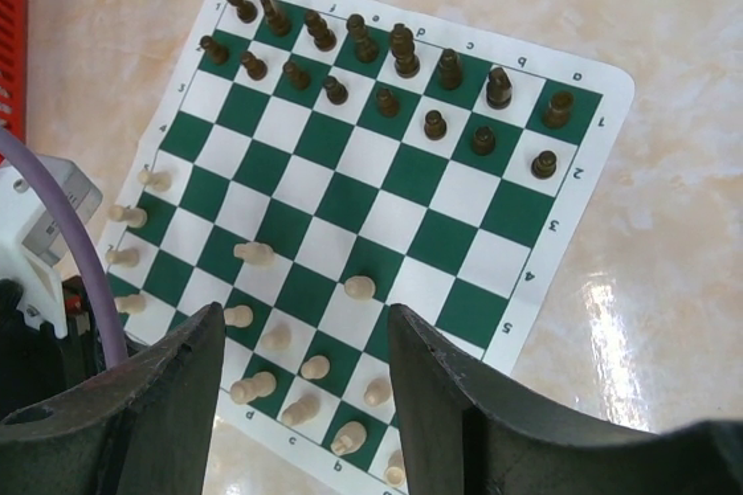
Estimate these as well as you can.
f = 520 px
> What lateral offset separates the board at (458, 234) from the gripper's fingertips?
Right: 10.0 cm
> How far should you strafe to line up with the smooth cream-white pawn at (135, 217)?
Left: 14.4 cm
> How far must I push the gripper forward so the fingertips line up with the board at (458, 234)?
15.3 cm
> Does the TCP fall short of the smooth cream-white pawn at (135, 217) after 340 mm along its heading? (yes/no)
No
